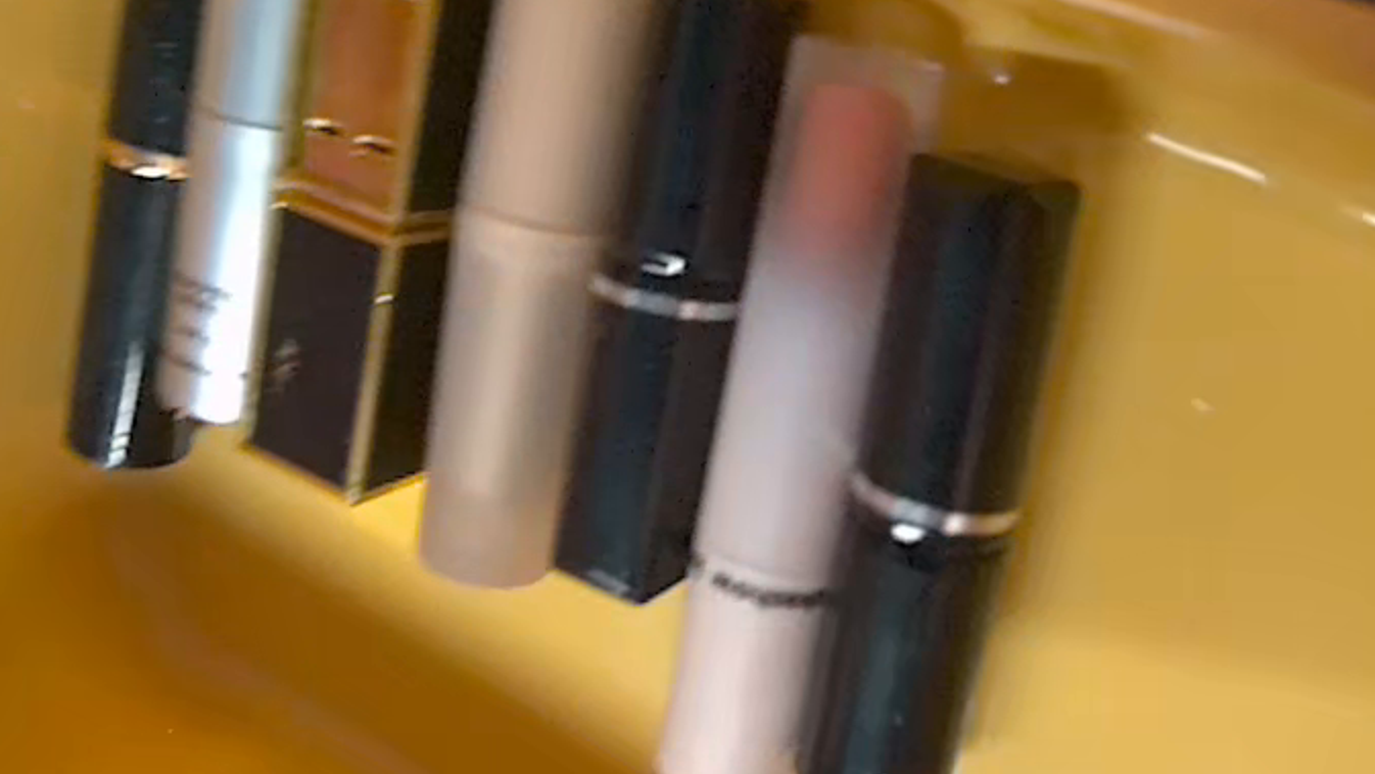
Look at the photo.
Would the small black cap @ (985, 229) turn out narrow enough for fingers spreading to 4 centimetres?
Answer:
yes
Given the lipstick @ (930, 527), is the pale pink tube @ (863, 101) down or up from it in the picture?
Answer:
up
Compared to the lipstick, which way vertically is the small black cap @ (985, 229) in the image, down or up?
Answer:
up
